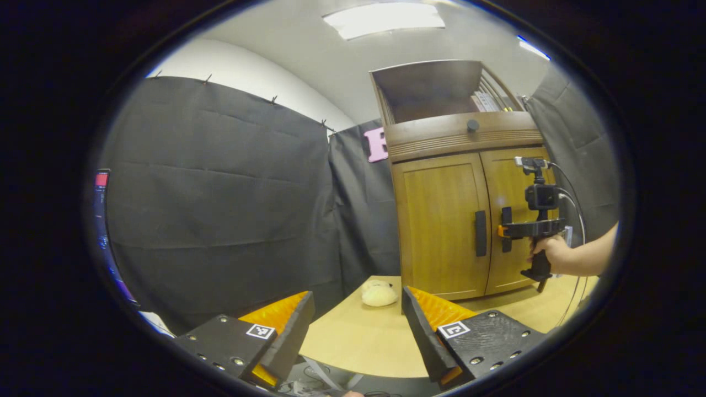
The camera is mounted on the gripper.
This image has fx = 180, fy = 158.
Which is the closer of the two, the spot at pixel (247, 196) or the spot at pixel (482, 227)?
The spot at pixel (482, 227)
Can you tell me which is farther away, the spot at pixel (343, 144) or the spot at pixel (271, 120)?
The spot at pixel (343, 144)
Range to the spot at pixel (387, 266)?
1.45 m
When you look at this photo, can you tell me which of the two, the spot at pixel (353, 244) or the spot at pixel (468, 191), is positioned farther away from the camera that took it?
The spot at pixel (353, 244)
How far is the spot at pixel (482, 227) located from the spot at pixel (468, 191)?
0.14 m
